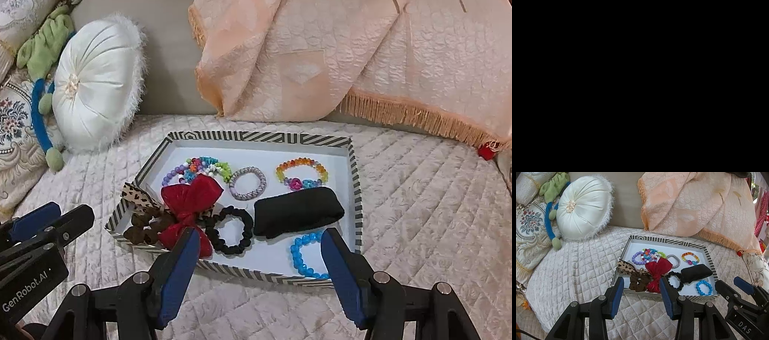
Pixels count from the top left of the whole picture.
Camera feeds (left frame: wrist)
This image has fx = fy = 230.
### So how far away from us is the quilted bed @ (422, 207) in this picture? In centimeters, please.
about 26.7cm

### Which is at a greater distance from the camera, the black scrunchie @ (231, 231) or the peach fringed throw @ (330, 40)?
the peach fringed throw

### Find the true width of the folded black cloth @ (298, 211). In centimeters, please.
about 4.9cm

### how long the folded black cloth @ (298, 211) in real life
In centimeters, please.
about 10.3cm

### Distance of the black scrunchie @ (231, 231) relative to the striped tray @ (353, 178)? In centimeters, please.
about 17.9cm

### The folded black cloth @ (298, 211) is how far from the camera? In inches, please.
about 10.3in

